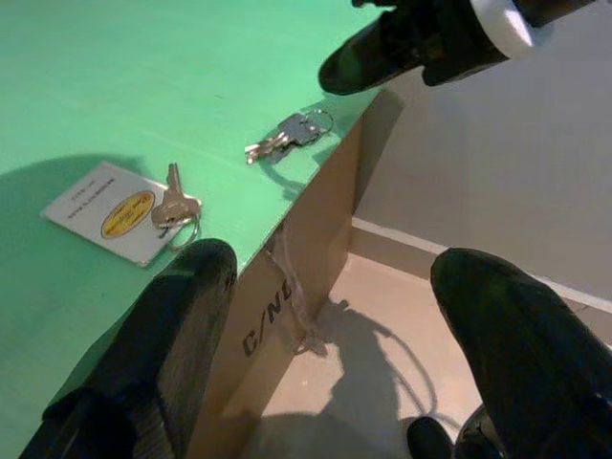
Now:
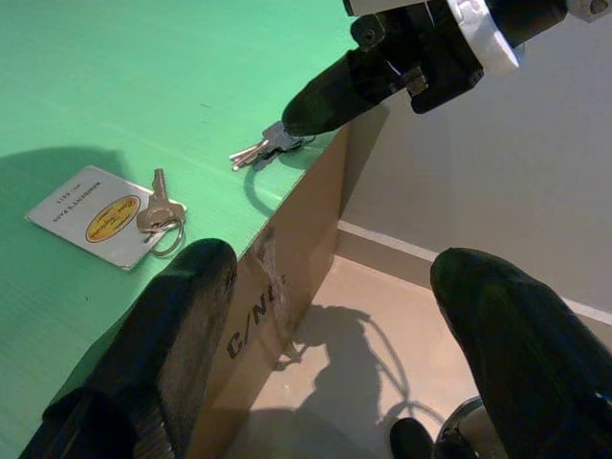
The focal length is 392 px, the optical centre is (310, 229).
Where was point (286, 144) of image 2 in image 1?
[302, 137]
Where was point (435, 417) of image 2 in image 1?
[455, 416]
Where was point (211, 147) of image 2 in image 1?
[226, 141]
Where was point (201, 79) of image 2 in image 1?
[214, 74]
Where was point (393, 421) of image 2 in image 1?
[410, 420]
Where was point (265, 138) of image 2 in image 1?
[281, 130]
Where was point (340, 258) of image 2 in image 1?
[354, 256]
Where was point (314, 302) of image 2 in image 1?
[328, 301]
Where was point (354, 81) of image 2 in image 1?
moved
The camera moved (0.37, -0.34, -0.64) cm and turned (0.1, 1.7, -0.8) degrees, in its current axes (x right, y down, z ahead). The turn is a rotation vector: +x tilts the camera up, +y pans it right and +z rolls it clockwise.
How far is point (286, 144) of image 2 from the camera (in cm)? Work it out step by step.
Match in image 1: (302, 137)
Lens distortion: small
Corrected for the turn = (302, 137) rotated by (-0.1, -1.7, 0.8) degrees = (292, 137)
Shift in y = 137 − 144 = -7 px, too small to triangulate
Depth by eye ≈ 26.4 cm
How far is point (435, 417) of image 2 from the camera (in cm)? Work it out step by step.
Match in image 1: (455, 416)
Lens distortion: small
Corrected for the turn = (455, 416) rotated by (-0.1, -1.7, 0.8) degrees = (439, 417)
Shift in x = 439 − 435 = 4 px, too small to triangulate
Depth by eye ≈ 72.2 cm
